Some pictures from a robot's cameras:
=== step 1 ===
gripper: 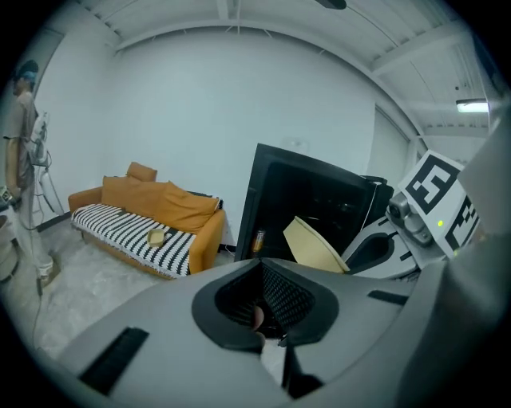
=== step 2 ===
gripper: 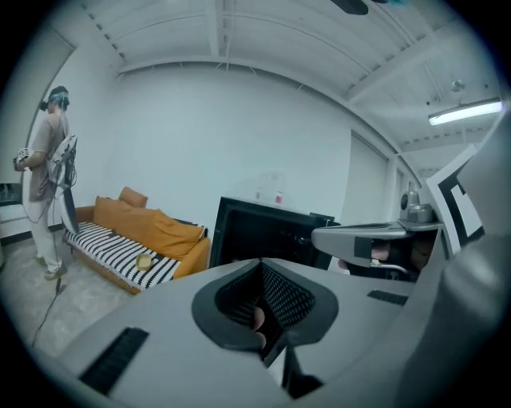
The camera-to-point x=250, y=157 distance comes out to 1256 mm.
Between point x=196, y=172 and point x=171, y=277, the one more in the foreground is point x=171, y=277.
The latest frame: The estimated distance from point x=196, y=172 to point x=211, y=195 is 298 mm.
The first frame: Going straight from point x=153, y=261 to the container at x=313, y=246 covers 939 mm.
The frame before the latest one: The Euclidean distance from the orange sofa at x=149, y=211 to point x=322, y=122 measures 2032 mm.
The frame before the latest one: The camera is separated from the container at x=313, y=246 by 173 mm.
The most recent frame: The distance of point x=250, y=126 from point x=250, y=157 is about 375 mm.
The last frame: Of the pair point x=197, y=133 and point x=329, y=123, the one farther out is point x=329, y=123.
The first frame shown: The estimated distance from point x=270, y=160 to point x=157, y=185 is 1242 mm.
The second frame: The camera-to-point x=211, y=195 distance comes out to 1224 mm.
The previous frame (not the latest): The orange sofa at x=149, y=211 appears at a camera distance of 938 mm.
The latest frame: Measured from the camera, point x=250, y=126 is 1228 mm away.
